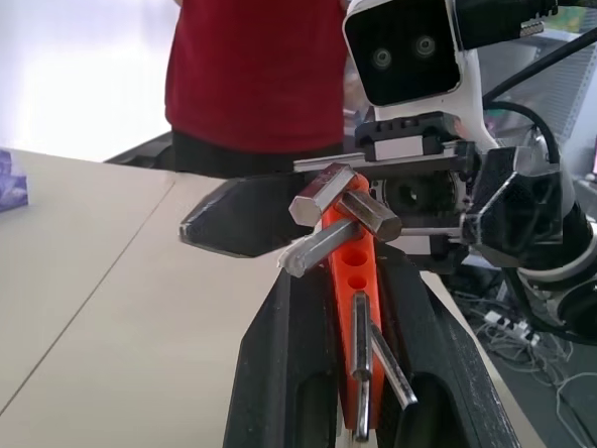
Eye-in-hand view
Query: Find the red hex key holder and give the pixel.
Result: 354,281
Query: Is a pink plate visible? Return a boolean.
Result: false
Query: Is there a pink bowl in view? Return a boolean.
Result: false
